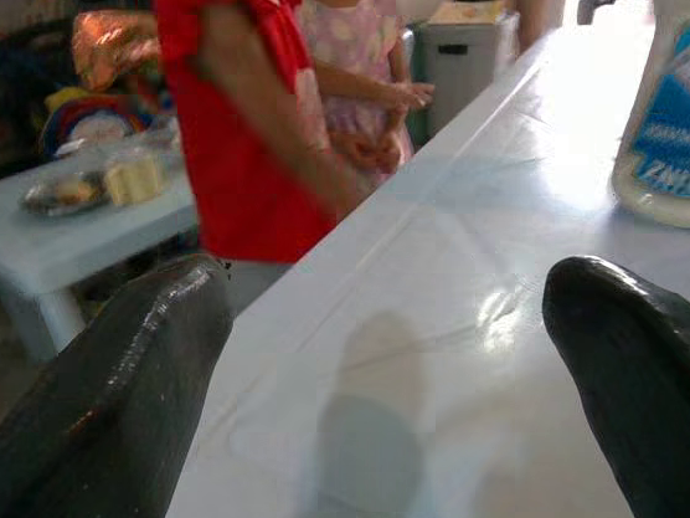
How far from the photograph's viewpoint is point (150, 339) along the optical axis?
0.224 feet

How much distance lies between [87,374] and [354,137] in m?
0.900

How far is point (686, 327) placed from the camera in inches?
2.68

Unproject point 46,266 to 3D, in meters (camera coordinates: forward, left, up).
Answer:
(0.811, 0.469, -0.012)

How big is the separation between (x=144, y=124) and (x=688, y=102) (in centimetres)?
137.0

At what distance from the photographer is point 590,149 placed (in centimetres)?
32.1

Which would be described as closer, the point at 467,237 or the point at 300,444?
the point at 300,444

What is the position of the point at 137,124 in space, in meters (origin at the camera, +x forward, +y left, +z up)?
(1.346, 0.547, 0.353)

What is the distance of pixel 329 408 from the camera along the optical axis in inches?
6.21

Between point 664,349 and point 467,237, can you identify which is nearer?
point 664,349

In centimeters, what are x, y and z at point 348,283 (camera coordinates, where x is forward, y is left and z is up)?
(21.3, -0.1, -1.0)

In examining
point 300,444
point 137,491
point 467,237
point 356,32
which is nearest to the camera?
point 137,491

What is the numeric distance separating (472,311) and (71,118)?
138.2 centimetres

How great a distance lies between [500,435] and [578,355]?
64 millimetres

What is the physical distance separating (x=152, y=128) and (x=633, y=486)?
53.50 inches

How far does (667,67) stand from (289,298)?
177mm

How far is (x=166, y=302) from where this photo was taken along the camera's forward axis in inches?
2.95

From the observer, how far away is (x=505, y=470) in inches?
5.29

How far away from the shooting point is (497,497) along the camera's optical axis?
12.8 cm

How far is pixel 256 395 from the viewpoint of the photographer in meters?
0.165

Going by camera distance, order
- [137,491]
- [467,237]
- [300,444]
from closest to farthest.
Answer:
[137,491] < [300,444] < [467,237]

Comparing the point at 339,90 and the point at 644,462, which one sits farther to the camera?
the point at 339,90

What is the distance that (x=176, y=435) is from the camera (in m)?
0.077
